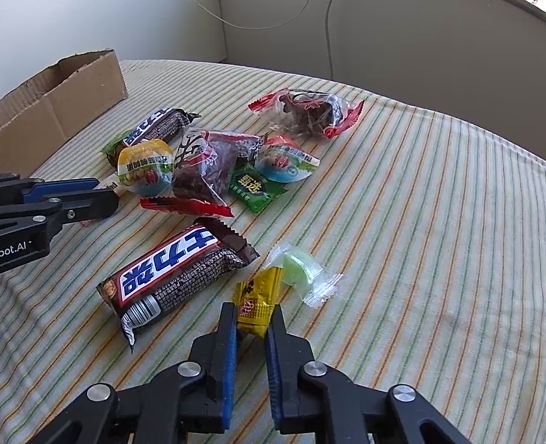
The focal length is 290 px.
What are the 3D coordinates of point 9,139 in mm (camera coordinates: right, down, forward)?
(-229, -79, 169)

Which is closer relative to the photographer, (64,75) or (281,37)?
(64,75)

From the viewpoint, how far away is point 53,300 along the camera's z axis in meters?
0.127

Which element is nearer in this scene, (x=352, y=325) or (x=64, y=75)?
(x=352, y=325)

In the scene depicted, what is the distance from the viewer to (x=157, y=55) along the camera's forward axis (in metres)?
0.512

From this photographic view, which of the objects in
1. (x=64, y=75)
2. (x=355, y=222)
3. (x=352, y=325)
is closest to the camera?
(x=352, y=325)

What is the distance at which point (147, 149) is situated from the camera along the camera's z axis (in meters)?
0.179

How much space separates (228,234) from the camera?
0.465 feet

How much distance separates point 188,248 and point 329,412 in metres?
0.095

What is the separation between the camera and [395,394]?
0.211 feet

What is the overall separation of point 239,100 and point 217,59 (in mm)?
540

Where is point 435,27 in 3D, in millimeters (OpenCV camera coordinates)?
(319, -373, 398)

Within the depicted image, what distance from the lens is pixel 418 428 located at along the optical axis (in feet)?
0.166

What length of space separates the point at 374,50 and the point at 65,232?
610mm

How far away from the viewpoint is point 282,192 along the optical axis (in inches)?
6.64

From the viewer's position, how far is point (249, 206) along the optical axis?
168 mm

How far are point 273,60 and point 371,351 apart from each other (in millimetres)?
693

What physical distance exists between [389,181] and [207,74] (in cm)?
24.6

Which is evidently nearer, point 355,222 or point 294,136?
point 355,222

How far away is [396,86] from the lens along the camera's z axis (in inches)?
20.90

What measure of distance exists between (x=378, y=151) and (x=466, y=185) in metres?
0.072

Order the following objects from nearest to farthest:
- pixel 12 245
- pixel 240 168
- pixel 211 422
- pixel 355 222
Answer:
pixel 211 422 < pixel 12 245 < pixel 355 222 < pixel 240 168

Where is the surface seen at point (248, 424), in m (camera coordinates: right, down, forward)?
(-0.008, 0.080, 0.094)
